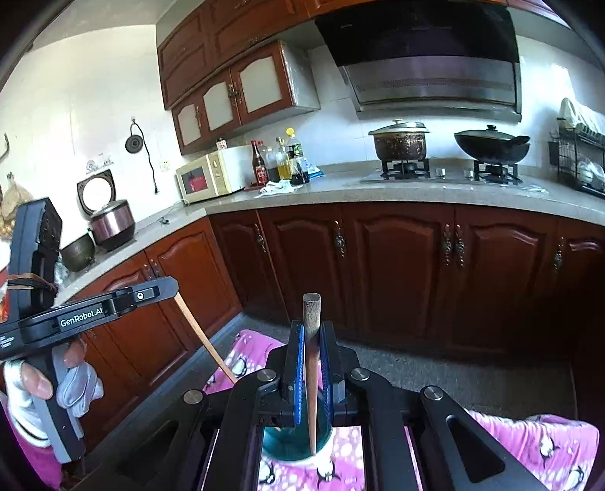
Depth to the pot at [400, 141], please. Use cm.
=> About 77.5 centimeters.
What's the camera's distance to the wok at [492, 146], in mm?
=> About 575 millimeters.
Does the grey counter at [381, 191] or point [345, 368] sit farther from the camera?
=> The grey counter at [381, 191].
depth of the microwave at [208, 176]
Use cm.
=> About 138.4 centimeters.
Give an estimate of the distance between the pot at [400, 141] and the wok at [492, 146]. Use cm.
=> About 35.5 centimeters.
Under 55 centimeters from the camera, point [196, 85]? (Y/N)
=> N.
